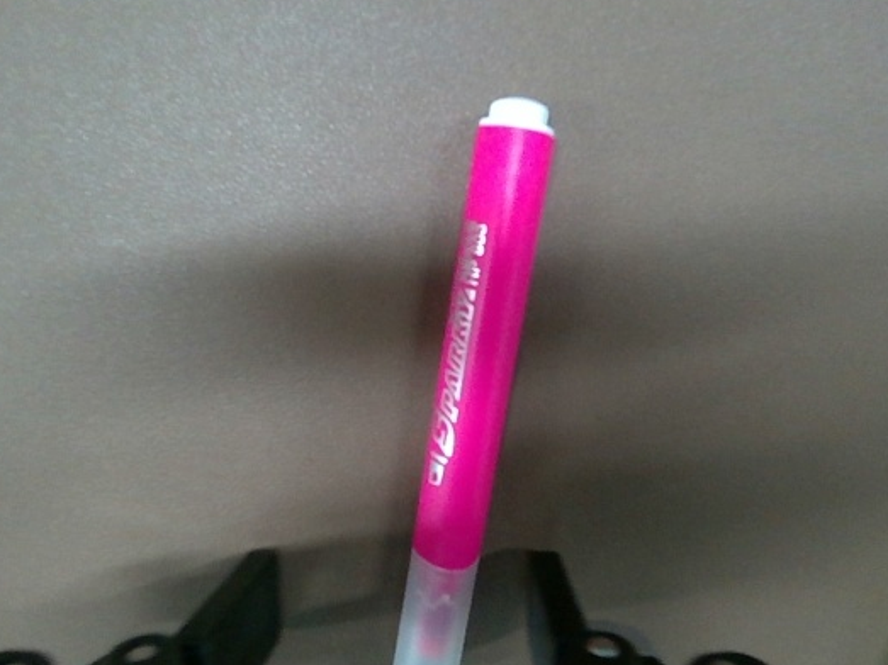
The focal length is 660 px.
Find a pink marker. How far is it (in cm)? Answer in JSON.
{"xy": [515, 139], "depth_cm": 11.4}
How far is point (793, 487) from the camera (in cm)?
15.3
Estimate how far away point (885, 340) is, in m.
0.147
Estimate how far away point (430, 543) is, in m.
0.133
